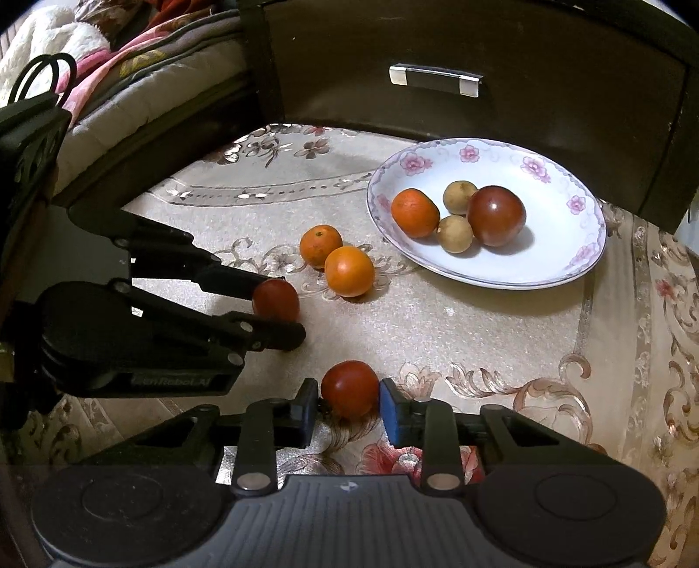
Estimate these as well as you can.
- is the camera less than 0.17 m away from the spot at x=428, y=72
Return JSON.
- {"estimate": false}
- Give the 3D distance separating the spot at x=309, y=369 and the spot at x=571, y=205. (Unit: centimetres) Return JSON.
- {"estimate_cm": 23.8}
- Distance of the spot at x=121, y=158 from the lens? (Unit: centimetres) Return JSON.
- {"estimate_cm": 29.0}
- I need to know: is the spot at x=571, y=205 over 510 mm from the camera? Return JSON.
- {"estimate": false}
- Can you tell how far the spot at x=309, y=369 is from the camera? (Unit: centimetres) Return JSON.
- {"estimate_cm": 18.6}
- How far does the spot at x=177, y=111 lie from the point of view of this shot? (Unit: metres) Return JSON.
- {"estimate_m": 0.327}
